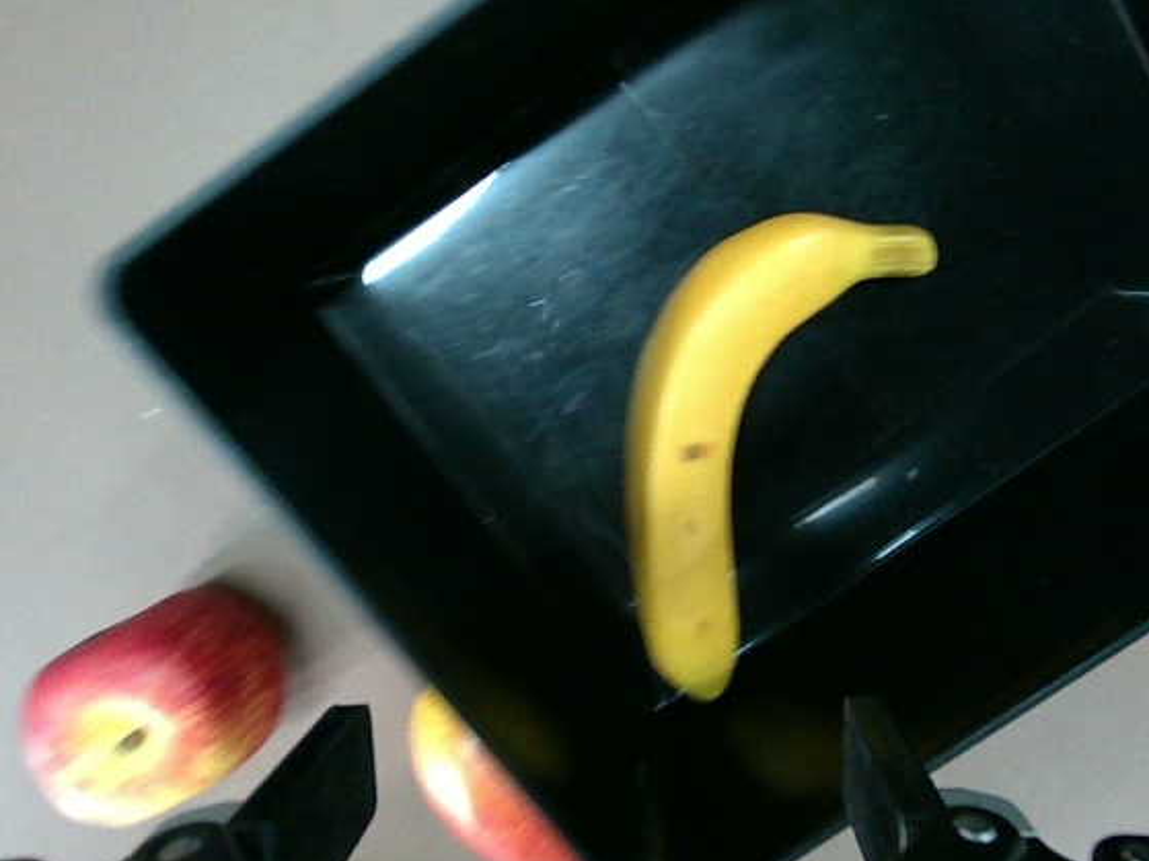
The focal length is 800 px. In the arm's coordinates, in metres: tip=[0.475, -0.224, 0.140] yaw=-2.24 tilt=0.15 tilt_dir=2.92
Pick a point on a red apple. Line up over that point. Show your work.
Red apple: pixel (153, 707)
Going straight down, the gripper lands at: (613, 496)
Gap right in the image ~ -0.149 m
Gap up in the image ~ -0.048 m
Image right, in the arm's axes = (cos(yaw), sin(yaw)) = (cos(-2.24), sin(-2.24)) = (-0.620, -0.784)
Image up, in the arm's axes = (-sin(yaw), cos(yaw)) = (0.784, -0.620)
Move = gap right * image right + gap up * image up = -0.149 * (-0.620, -0.784) + (-0.048) * (0.784, -0.620) = (0.055, 0.147) m
Target = tip + move = (0.475, -0.224) + (0.055, 0.147) = (0.530, -0.077) m
Length of the move = sqrt(0.055**2 + 0.147**2) = 0.157 m
Lined up before moving (within 0.02 m)? 0.157 >= 0.02, so no
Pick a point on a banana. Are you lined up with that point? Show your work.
Banana: pixel (773, 274)
Going straight down, the gripper lands at: (613, 496)
Gap right in the image ~ 0.055 m
Gap up in the image ~ 0.085 m
Image right, in the arm's axes = (cos(yaw), sin(yaw)) = (cos(-2.24), sin(-2.24)) = (-0.620, -0.784)
Image up, in the arm's axes = (-sin(yaw), cos(yaw)) = (0.784, -0.620)
Move = gap right * image right + gap up * image up = 0.055 * (-0.620, -0.784) + 0.085 * (0.784, -0.620) = (0.033, -0.096) m
Target = tip + move = (0.475, -0.224) + (0.033, -0.096) = (0.508, -0.320) m
Length of the move = sqrt(0.033**2 + (-0.096)**2) = 0.102 m
Lined up (within 0.02 m)? 0.102 >= 0.02, so no
